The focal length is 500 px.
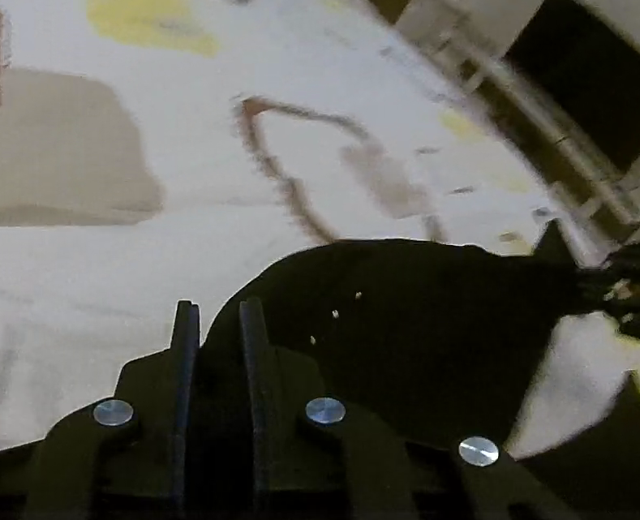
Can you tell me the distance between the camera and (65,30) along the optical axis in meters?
0.41

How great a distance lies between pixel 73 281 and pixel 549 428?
1.537 ft

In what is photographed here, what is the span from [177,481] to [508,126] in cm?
237.4

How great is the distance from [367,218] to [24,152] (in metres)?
0.34

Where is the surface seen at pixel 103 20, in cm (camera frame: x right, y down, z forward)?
(-23.5, -26.5, 47.0)

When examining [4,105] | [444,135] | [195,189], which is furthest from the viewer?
[444,135]

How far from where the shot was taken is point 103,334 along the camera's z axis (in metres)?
0.25

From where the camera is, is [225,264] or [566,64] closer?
[225,264]

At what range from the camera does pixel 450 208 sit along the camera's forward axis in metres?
0.70

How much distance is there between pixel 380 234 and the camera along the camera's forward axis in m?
0.51

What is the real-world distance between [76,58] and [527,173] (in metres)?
1.20

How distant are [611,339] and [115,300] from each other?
2.911 feet

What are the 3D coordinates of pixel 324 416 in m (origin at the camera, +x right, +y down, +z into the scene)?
(0.001, 0.027, 0.085)

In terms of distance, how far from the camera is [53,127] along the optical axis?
1.047 ft

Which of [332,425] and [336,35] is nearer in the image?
[332,425]

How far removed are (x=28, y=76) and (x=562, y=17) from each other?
237.8 centimetres

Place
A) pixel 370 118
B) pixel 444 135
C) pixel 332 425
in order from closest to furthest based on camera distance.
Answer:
1. pixel 332 425
2. pixel 370 118
3. pixel 444 135

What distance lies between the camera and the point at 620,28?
1.95 metres

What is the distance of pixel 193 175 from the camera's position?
1.268 ft

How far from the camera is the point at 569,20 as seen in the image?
1.96m

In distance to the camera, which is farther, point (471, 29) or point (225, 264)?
point (471, 29)

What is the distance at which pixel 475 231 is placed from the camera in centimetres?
70.3

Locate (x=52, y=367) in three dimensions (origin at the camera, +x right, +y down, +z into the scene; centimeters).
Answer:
(-12.8, 5.7, 21.8)
